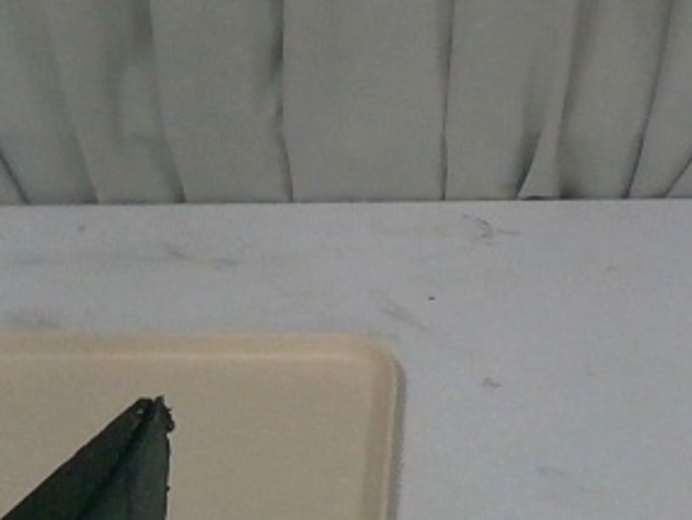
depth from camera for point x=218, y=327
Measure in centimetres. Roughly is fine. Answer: 55 centimetres.
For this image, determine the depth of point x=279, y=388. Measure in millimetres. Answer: 500 millimetres.
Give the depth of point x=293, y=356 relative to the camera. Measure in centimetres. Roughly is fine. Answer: 52 centimetres.
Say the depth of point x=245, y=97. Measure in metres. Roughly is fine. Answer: 0.59 metres.
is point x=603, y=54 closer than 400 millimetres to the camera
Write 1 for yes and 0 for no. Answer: 0
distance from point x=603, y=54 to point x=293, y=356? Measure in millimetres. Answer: 249 millimetres.
